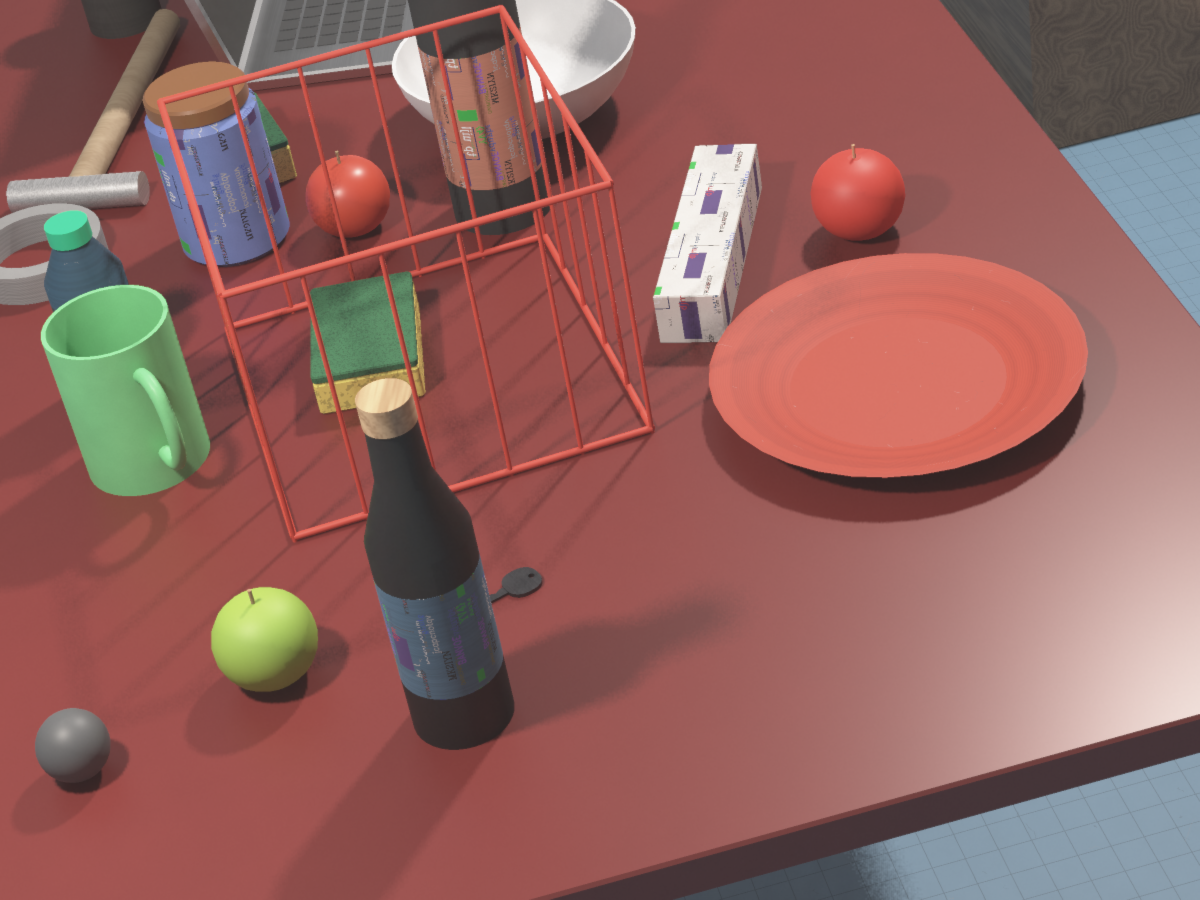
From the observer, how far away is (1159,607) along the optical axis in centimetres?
135.8

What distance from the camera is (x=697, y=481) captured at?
151.2 cm

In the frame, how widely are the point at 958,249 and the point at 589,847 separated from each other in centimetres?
59.3

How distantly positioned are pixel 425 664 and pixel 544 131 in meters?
0.643

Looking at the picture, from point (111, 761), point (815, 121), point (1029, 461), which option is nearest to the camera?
point (111, 761)

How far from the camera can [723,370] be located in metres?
1.569

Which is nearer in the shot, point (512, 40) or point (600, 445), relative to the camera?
point (600, 445)

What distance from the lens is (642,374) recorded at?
152.9cm

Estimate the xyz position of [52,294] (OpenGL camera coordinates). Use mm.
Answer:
(-374, 106, -1619)

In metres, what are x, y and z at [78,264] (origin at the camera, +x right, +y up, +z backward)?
(-0.354, 0.126, -1.609)

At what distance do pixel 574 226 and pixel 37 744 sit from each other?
0.614 metres

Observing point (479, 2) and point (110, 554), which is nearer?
point (110, 554)

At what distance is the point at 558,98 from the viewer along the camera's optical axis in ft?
5.025

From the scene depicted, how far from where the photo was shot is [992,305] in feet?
5.233

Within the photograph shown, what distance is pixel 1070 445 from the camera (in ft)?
4.871

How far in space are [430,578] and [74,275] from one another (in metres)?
0.468

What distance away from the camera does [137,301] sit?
1.587 metres
